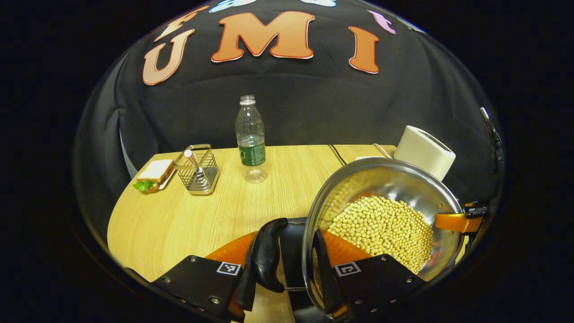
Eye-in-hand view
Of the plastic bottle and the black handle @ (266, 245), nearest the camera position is the black handle.
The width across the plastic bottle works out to six centimetres.
